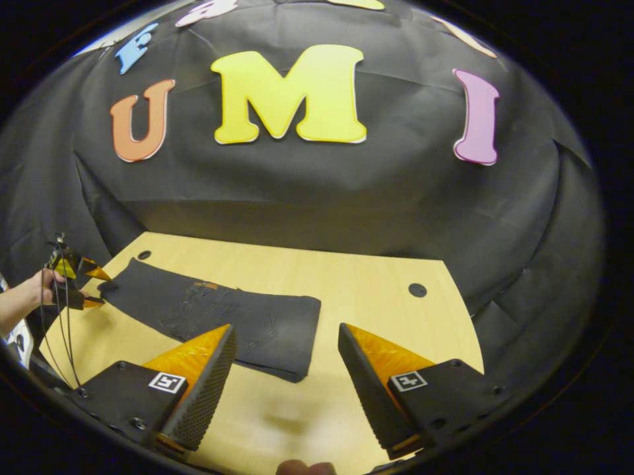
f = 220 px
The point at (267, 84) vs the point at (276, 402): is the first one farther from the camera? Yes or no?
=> Yes
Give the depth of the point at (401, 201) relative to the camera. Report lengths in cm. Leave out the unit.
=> 48.7
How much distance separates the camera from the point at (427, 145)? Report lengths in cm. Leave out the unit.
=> 39.0
